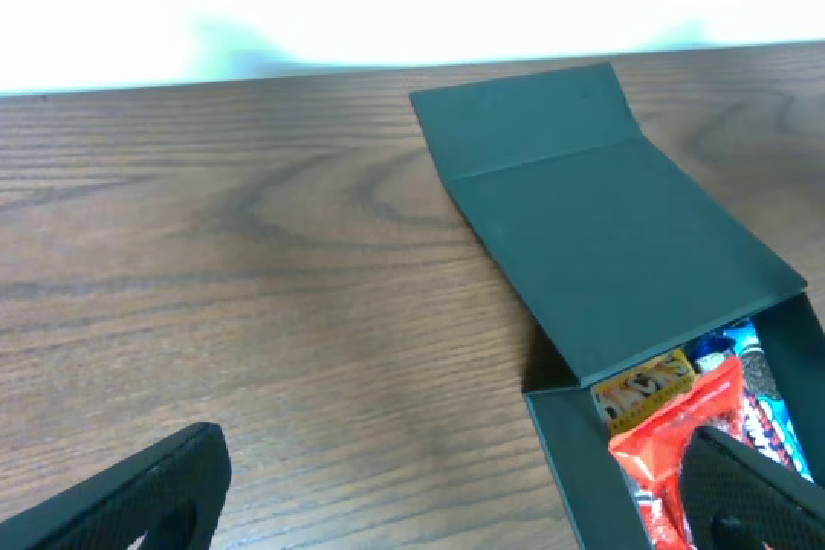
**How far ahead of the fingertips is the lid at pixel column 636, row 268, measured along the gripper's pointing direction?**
23.4 cm

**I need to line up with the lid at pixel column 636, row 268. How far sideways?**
12.5 cm to the right

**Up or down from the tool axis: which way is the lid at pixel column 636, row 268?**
down

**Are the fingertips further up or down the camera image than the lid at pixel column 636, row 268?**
down

